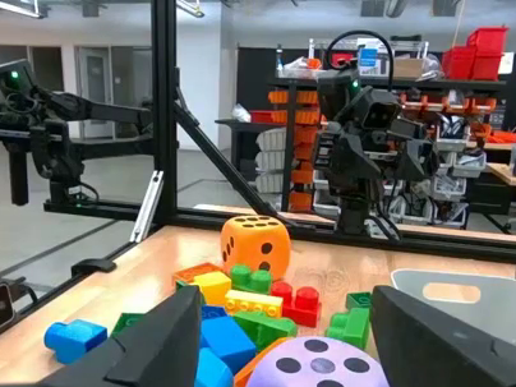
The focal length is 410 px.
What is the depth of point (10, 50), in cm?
523.3
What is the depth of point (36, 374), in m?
0.373
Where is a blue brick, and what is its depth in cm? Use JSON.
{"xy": [70, 339], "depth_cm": 37.8}
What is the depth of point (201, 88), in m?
5.155
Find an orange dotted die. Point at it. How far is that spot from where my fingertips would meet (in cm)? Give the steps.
Where the fingertips would meet: at (287, 302), depth ≈ 10.9 cm
Orange dotted die: at (254, 238), depth ≈ 55.3 cm
Forward = object depth - fingertip depth = 55.3 - 10.9 = 44.4 cm
Right of the fingertips ≈ -0.1 cm
Down from the fingertips ≈ -1.1 cm
Distance = sqrt(forward^2 + right^2 + down^2) = sqrt(44.4^2 + (-0.1)^2 + (-1.1)^2) = 44.4 cm
